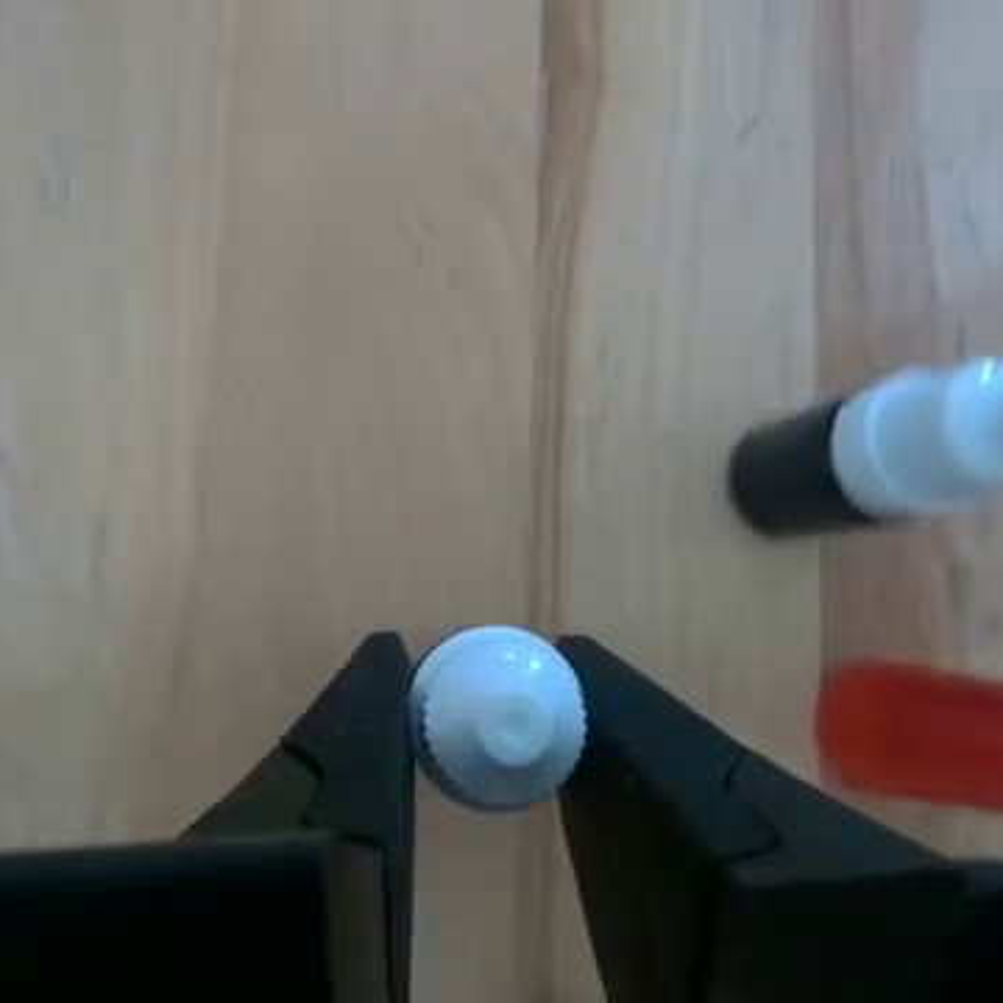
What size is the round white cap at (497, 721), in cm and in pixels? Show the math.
Actual size ≈ 1.7 cm
Edges: (497, 628), (497, 809)
Size in the image = 809 − 628 = 181 px
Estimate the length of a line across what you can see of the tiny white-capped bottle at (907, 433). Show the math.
Actual size ≈ 1.8 cm
Edges: (899, 371), (920, 517)
Size in the image = √((920 − 899)² + (517 − 371)²) = 148 px
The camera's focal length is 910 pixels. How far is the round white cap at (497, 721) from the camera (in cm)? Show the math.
Distance = focal length × actual size ÷ size in the image = 910 × 1.7 ÷ 181 = 8.5 cm
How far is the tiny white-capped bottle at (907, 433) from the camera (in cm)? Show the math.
Distance = focal length × actual size ÷ size in the image = 910 × 1.8 ÷ 148 = 11.1 cm
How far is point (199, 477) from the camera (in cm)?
12.2
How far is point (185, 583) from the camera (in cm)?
12.0
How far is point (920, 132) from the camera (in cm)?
15.2
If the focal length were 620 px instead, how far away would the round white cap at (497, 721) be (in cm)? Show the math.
Distance = focal length × actual size ÷ size in the image = 620 × 1.7 ÷ 181 = 5.8 cm
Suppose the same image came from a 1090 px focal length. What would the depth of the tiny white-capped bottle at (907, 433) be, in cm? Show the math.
Distance = focal length × actual size ÷ size in the image = 1090 × 1.8 ÷ 148 = 13.3 cm
